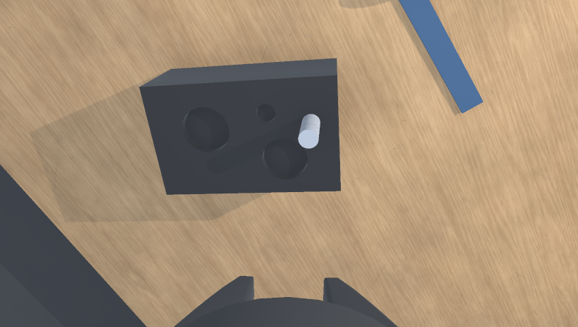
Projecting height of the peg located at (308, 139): 32 mm
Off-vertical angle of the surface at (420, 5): 90 degrees
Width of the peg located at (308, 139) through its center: 14 mm
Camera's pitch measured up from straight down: 27 degrees
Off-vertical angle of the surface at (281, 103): 90 degrees
